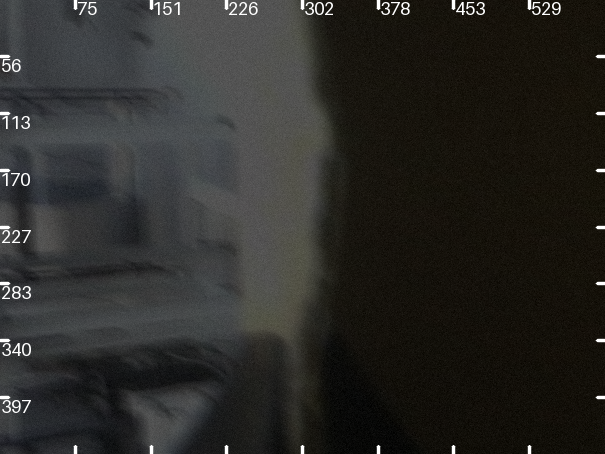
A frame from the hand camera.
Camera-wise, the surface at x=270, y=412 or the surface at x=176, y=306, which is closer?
the surface at x=270, y=412

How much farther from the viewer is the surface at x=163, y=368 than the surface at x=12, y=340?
62 cm

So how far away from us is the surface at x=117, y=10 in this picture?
536 cm

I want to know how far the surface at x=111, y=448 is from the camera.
325 cm

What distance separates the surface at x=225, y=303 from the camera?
358 cm

